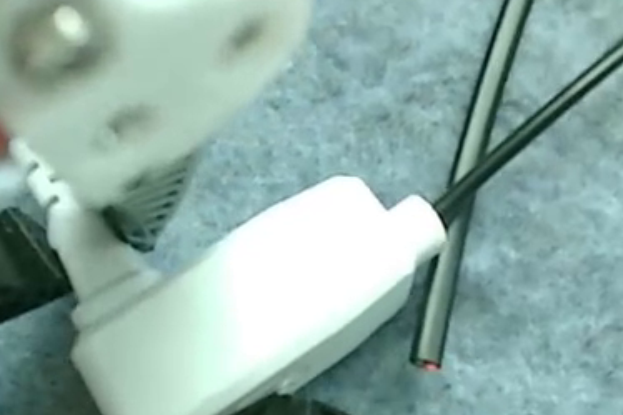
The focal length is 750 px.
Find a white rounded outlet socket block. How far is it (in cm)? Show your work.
Position in the image: (252, 309)
Endpoints: (101, 411), (431, 205)
Apparent size = sqrt((431 - 101)**2 + (411 - 205)**2) = 389 px
Actual size ~ 6.1 cm
Depth = focal length * actual size / apparent size = 750 * 6.1 / 389 = 11.8 cm
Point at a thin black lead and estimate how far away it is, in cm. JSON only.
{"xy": [622, 49], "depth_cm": 14.2}
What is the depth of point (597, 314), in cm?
13.7
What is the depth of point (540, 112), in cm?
13.9
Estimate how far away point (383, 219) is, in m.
0.120
